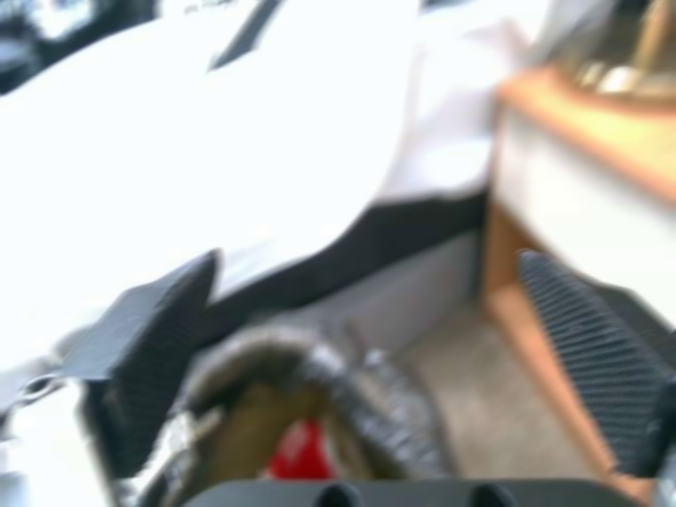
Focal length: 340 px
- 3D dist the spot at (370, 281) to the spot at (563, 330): 60.1 cm
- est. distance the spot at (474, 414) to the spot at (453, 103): 45.3 cm
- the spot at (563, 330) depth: 9.9 cm
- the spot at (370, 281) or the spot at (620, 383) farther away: the spot at (370, 281)
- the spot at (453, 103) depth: 54.5 cm
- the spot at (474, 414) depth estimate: 68.1 cm
